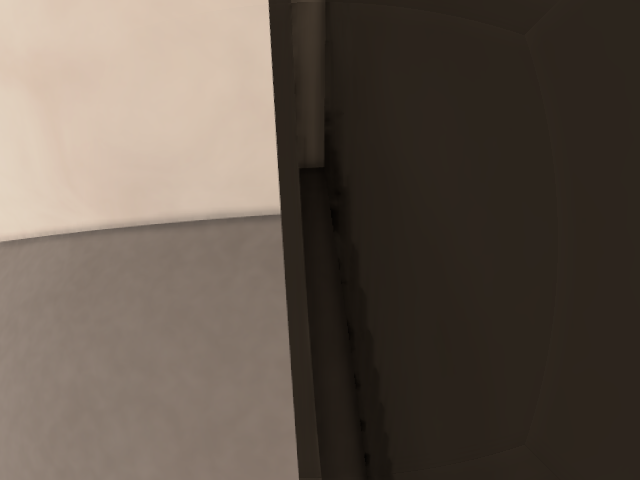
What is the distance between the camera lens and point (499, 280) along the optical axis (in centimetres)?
10.9

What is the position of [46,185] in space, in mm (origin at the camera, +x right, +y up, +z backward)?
(-797, 159, -618)

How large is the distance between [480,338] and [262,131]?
60.1 cm

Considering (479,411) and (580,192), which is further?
(479,411)

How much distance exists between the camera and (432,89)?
5.99 inches

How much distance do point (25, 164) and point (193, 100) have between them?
57.9 cm

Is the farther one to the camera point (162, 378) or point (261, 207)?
point (261, 207)

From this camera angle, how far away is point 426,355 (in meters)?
0.190

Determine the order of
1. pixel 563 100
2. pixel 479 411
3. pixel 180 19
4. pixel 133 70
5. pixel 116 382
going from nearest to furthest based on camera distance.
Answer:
pixel 563 100
pixel 479 411
pixel 180 19
pixel 133 70
pixel 116 382

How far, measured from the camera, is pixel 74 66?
40.9 centimetres

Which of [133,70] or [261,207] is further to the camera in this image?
[261,207]

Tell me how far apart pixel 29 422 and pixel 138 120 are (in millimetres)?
788

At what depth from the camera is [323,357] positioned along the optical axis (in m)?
0.569

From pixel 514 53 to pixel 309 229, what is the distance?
710mm

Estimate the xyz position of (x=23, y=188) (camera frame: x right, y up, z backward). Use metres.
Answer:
(-0.913, 0.159, -0.603)

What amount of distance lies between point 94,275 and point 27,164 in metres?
0.389

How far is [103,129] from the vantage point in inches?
21.31

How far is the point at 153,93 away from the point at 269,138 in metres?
0.274

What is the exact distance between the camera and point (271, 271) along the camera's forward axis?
69.9cm

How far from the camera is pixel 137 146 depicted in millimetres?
595

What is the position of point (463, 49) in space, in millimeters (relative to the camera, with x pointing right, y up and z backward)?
(67, 89, -111)

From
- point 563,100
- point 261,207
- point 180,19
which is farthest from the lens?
point 261,207

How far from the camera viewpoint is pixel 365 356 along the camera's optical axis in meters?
0.421
